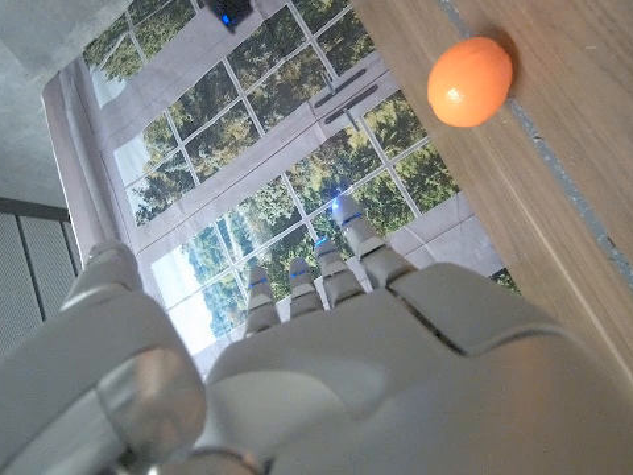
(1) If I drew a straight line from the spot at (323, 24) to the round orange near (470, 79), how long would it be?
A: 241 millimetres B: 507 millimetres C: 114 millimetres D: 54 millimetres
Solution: B: 507 millimetres
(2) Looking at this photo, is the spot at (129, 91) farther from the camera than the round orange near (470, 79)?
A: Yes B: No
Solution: A: Yes
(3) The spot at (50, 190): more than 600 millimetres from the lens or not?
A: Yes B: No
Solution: A: Yes
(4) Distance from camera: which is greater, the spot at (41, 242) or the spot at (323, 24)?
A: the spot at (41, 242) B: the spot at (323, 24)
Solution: A: the spot at (41, 242)
